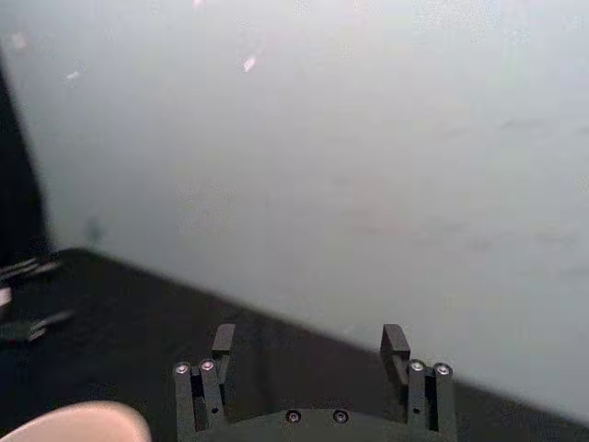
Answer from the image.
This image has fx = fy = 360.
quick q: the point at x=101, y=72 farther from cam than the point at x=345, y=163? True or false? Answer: True.
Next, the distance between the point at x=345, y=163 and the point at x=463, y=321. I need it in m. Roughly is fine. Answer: Around 0.22 m.
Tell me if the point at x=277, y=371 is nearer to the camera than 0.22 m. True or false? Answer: False.
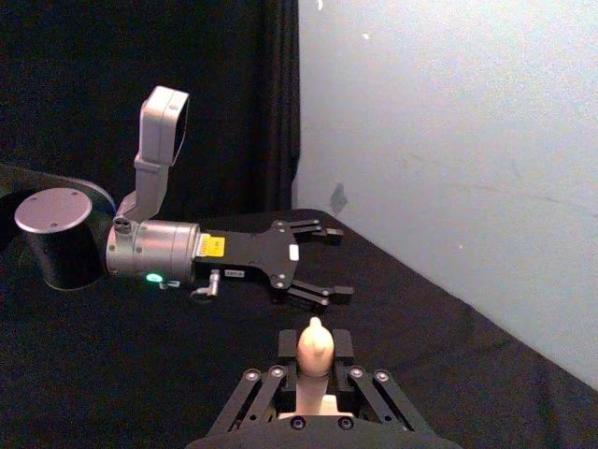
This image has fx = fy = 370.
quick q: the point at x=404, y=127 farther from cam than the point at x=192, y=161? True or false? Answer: False.
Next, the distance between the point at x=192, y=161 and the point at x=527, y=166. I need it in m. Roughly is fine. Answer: Around 0.72 m.
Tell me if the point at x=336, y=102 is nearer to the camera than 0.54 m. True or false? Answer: False.
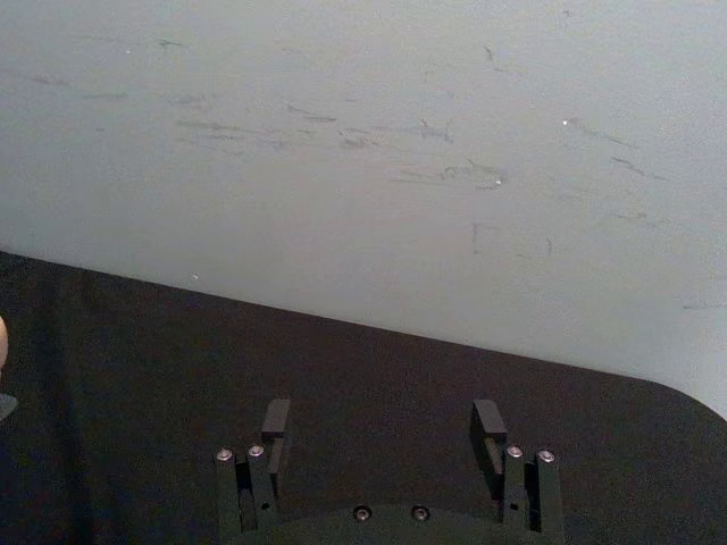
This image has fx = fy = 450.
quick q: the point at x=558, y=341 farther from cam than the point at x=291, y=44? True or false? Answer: True.
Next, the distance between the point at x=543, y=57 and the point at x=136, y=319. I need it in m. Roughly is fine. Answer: Around 0.38 m.
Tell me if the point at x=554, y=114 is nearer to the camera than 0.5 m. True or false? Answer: True.
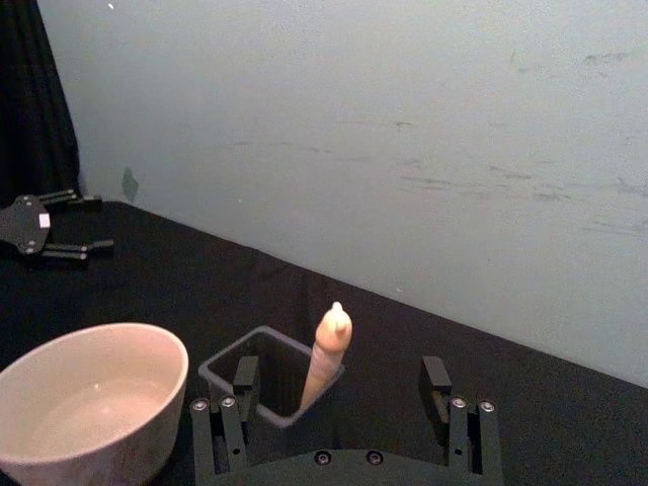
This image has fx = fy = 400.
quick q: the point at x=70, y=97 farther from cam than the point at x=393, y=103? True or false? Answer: True.
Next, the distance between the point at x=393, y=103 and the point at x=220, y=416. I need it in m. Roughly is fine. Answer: Around 0.39 m.
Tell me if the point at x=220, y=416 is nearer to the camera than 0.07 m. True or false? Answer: False.
